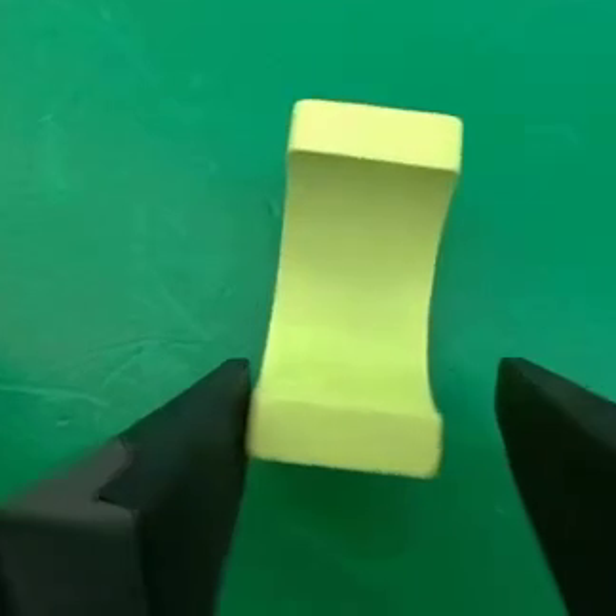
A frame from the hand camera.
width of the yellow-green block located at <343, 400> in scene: 0.028 m.
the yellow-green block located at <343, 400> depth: 0.095 m.
